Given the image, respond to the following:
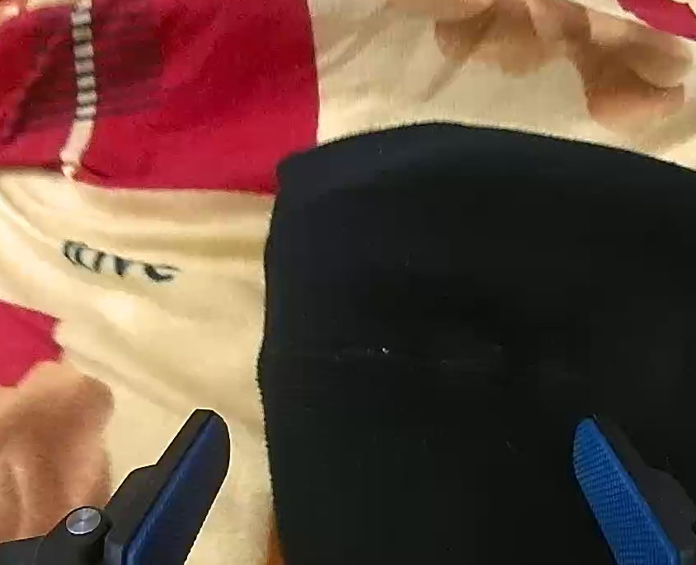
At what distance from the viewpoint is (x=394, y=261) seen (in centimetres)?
13.0

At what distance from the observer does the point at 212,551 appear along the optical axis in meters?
0.132

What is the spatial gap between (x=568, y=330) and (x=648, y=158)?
75 mm

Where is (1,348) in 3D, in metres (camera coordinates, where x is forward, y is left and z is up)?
(0.166, 0.138, -0.025)

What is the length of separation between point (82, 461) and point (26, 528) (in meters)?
0.033

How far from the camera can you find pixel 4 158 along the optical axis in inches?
8.78

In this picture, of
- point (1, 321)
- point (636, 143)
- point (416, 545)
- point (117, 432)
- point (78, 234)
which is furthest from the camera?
point (636, 143)

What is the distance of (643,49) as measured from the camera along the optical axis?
218 mm

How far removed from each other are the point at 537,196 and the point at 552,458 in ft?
0.245

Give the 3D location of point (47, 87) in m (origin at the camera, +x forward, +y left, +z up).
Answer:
(0.235, 0.171, 0.109)

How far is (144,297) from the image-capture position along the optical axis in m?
0.180

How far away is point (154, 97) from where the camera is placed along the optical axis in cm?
23.8

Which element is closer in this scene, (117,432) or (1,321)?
(117,432)

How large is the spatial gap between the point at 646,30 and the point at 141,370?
0.296 meters

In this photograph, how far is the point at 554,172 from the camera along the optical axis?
142 millimetres

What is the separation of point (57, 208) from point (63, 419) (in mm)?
103

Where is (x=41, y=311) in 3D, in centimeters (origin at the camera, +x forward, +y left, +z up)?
(17.5, 12.2, -1.1)

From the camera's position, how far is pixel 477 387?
0.115 meters

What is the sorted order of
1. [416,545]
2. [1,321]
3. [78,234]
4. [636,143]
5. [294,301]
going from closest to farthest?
[416,545]
[294,301]
[1,321]
[78,234]
[636,143]

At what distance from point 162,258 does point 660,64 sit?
0.867 ft

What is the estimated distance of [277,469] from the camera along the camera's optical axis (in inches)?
4.23

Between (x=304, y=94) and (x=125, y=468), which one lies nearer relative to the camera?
(x=125, y=468)

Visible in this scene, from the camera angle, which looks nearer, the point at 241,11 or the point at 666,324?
the point at 666,324
